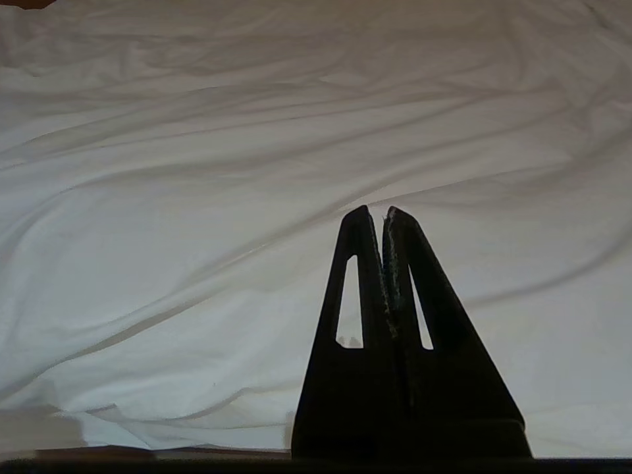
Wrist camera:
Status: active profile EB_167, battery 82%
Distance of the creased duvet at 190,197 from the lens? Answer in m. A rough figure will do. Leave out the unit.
0.39

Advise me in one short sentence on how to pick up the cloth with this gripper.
Open the jaws, close them gently on a raised fold, and lift slowly so the cloth doesn't snag.

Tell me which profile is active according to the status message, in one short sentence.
The active profile is EB_167.

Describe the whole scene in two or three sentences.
A wrinkled white cloth is spread across nearly the whole view, with long creases running over it. A black gripper with two slotted, tapering fingers reaches in from the bottom, its tips close together. The lighting is dim, especially towards the top.

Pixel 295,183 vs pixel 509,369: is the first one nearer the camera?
no

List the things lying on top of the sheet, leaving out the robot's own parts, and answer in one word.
None

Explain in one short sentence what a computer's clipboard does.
It temporarily holds copied or cut data so that it can be pasted elsewhere.

